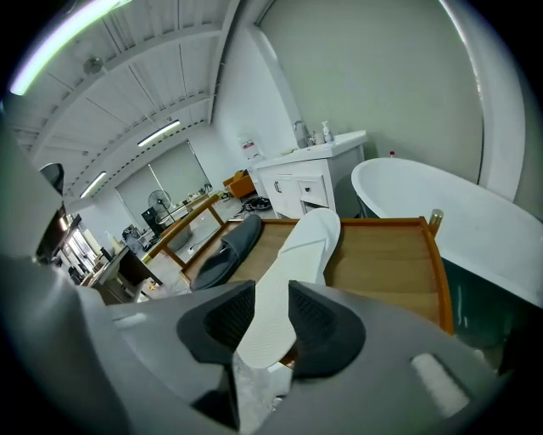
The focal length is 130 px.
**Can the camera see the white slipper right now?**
Yep

